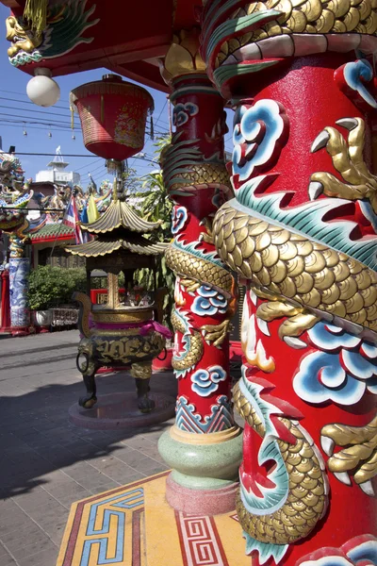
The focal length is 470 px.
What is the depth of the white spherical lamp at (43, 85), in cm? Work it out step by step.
Edges: (43, 67), (43, 107)
Physical size ≈ 25.5 cm
Apparent size = 107 - 67 = 40 px
Depth = focal length · physical size / apparent size = 470 · 25.5 / 40 = 299.6 cm
